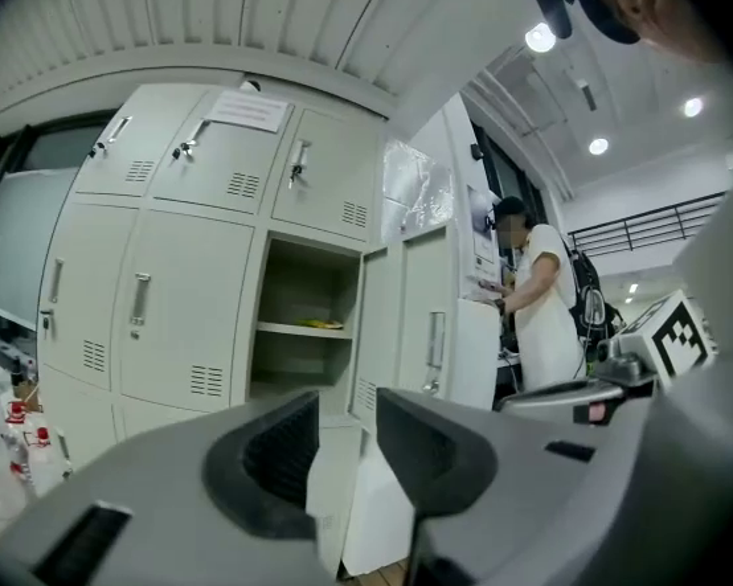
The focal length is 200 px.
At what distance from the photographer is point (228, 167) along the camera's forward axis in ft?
1.235

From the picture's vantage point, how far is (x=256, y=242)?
399mm

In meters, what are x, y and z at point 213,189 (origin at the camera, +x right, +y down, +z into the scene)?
(-0.350, -0.245, 0.359)

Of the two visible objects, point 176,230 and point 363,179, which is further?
point 363,179

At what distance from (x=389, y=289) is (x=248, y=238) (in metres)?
0.332

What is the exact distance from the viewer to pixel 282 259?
696 millimetres

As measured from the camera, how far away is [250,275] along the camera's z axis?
15.24 inches

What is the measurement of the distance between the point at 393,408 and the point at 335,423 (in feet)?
1.428

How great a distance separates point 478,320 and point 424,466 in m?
0.673

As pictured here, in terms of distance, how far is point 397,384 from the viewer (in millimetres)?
372

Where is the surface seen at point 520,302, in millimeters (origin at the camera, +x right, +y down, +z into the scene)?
(638, 36, 730)

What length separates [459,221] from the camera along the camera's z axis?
5.038 ft

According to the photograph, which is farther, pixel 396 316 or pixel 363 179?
pixel 363 179

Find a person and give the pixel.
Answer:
(537,303)

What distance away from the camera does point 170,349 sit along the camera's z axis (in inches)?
11.42

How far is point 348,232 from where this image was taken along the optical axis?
1.678 feet

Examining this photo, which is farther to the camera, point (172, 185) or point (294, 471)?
point (172, 185)

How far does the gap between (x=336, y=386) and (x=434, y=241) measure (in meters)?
0.594
